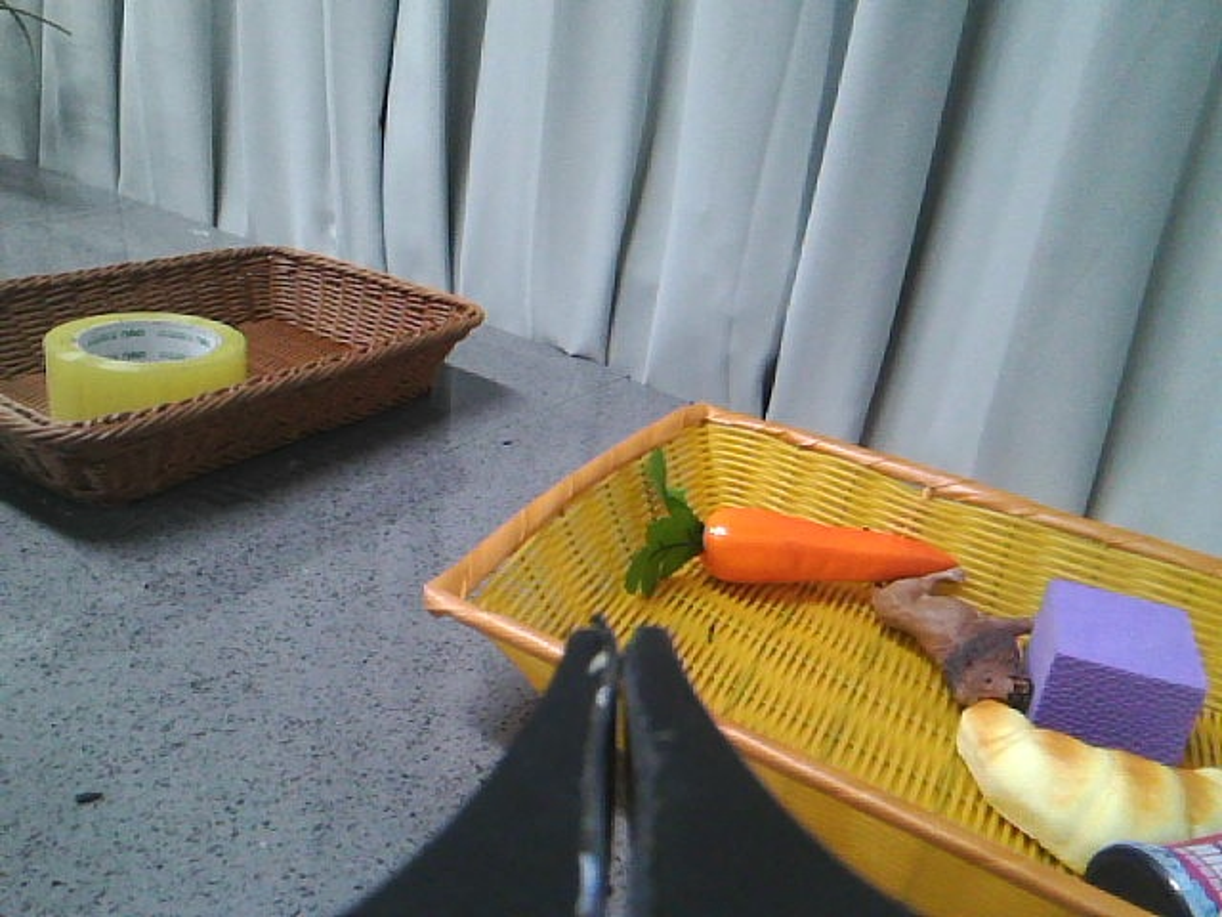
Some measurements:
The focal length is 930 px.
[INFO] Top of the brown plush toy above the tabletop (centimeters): 3.8
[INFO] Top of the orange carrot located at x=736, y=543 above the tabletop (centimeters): 4.6
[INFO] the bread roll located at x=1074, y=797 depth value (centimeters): 35.1
